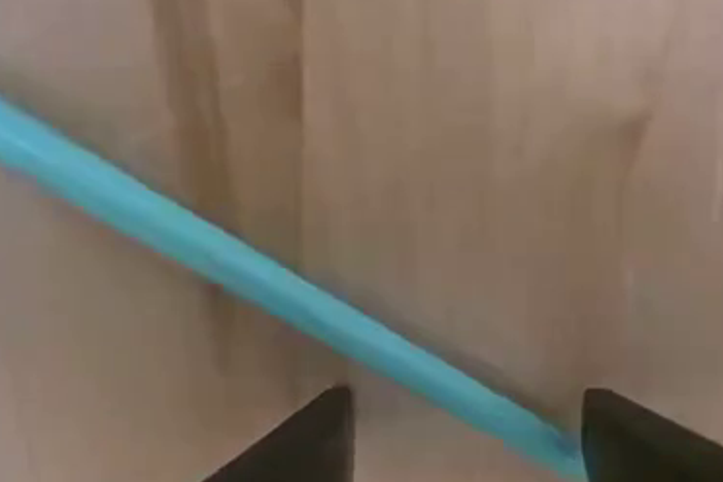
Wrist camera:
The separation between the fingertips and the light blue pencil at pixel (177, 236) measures 5.9 cm.
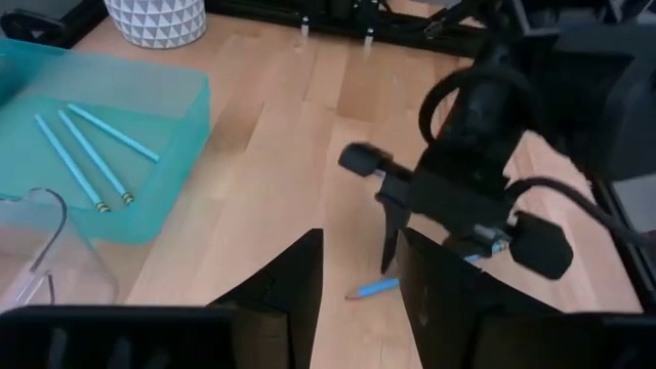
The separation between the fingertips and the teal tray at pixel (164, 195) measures 25.3 cm.
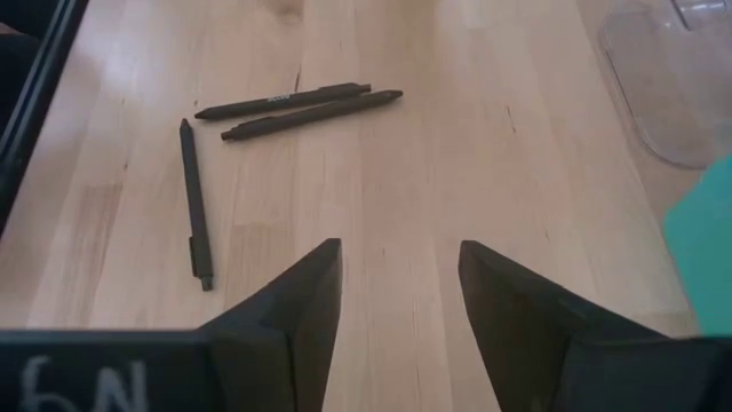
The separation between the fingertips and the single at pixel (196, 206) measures 21.1 cm.
